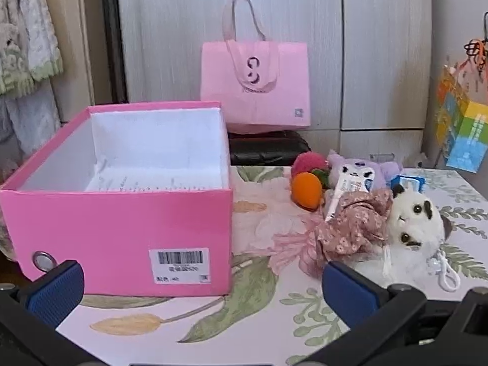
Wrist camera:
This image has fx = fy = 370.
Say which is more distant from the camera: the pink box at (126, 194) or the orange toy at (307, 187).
orange toy
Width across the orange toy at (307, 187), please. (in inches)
1.6
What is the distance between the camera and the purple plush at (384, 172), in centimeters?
43.0
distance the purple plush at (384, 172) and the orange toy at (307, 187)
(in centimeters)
10.3
